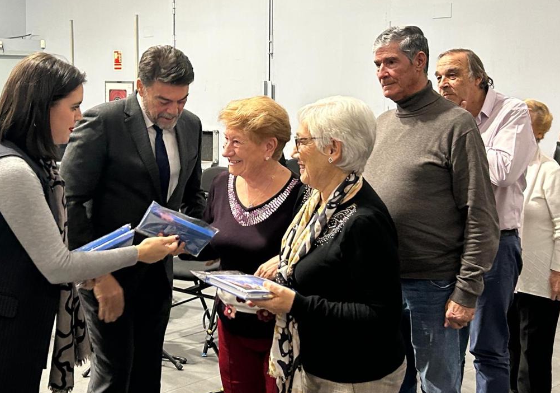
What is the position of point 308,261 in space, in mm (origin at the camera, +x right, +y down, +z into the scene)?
(81, 181, 2057)

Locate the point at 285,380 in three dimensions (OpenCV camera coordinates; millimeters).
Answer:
(17, 533, 2131)

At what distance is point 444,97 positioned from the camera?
8.76 ft

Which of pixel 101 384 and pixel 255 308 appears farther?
pixel 101 384

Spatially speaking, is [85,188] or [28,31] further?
[28,31]

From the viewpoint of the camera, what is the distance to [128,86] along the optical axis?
9766 millimetres

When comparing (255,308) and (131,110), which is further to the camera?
(131,110)

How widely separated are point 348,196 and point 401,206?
22.9 inches

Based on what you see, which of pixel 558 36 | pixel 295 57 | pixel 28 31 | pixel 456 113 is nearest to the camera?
pixel 456 113

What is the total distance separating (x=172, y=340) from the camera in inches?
193

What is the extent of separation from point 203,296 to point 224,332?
226cm

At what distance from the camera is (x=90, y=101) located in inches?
413

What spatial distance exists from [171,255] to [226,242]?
200 millimetres

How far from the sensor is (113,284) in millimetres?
2438

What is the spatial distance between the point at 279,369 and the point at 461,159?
0.96 meters

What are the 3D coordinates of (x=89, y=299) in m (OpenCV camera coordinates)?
(-0.68, 0.37, 2.59)

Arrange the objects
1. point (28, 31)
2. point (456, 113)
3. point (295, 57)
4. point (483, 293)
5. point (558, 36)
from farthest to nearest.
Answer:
1. point (28, 31)
2. point (295, 57)
3. point (558, 36)
4. point (483, 293)
5. point (456, 113)

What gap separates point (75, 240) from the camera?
8.20 ft

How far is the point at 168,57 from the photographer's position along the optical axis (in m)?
2.50

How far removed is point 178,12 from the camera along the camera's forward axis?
29.3 feet

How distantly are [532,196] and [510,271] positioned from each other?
1.84 feet

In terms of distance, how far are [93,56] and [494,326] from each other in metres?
8.35

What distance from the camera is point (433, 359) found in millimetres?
2631
